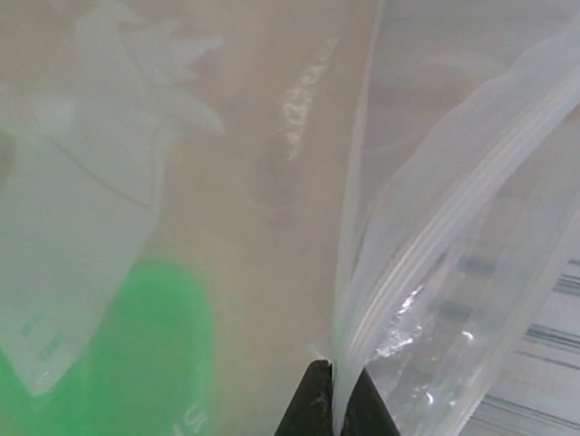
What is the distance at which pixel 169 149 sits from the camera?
1.496ft

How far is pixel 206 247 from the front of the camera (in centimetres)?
51.8

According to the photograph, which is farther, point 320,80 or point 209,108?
point 320,80

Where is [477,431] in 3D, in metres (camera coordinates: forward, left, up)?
(0.734, -0.270, -0.307)

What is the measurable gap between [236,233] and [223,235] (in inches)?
0.82

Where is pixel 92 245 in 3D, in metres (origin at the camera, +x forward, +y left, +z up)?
(0.411, 0.152, -0.021)

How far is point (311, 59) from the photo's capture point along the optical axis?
584 millimetres

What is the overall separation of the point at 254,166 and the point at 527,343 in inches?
17.56

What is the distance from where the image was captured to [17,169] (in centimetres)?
35.3

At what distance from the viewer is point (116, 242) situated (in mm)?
429

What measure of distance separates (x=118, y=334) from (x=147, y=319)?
31mm

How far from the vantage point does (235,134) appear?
1.717 feet

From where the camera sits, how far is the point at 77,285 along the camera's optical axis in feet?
1.330

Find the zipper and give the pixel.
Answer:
(475, 186)

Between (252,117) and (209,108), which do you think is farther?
(252,117)

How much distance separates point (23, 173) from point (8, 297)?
8.4 cm

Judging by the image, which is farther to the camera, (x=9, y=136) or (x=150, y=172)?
(x=150, y=172)

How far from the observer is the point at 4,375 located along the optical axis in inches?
14.51
